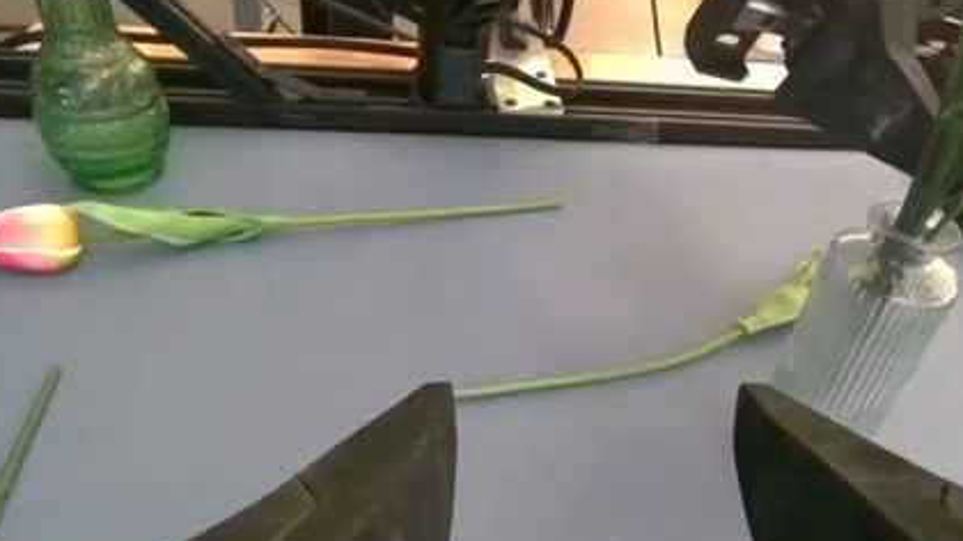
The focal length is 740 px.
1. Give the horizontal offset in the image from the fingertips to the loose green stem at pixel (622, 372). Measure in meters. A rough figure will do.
right 0.04
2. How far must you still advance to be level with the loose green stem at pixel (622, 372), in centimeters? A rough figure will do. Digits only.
25
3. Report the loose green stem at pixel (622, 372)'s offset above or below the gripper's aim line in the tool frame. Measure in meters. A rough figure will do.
down 0.12
